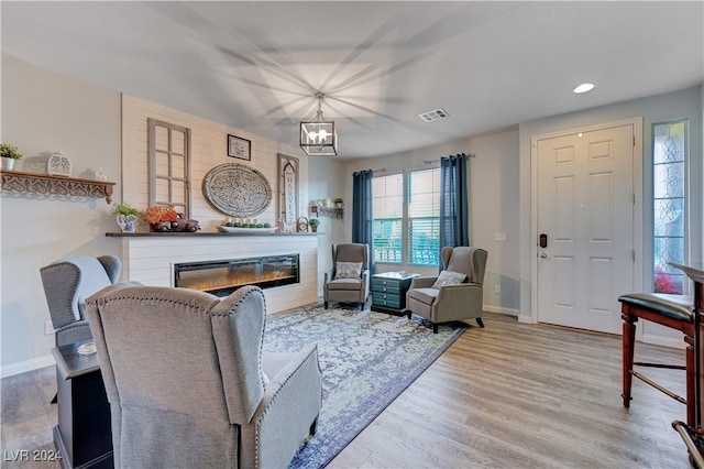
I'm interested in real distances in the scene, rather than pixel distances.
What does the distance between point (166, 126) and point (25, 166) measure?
1.30 metres

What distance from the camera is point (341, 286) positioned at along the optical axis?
171 inches

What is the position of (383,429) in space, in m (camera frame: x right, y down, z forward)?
(0.19, 1.16, 1.74)

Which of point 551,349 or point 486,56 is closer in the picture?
point 486,56

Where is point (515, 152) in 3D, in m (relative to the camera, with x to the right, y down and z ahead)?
(2.30, -1.16, 4.13)

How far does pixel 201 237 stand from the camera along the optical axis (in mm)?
3533

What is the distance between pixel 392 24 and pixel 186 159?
2.87 m

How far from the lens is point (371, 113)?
3549 millimetres

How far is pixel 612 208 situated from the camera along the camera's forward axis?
3307mm

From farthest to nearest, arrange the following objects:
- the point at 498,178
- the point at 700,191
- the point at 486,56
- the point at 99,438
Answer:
the point at 498,178, the point at 700,191, the point at 486,56, the point at 99,438

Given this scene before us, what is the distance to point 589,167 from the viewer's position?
3439mm

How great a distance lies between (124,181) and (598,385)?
4.70 metres

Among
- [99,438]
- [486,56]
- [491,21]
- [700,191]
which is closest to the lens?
[99,438]

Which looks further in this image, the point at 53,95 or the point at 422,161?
the point at 422,161

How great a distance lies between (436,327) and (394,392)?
4.62 ft

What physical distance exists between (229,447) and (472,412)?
1.56 m

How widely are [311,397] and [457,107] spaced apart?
3.31 metres

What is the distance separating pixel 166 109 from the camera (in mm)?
3424

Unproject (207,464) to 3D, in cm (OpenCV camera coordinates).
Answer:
(-50, 80, 102)

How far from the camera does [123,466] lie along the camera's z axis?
1105 millimetres

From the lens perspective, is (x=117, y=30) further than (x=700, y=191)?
No

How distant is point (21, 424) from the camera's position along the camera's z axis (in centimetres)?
180

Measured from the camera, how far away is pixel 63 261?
6.57 feet
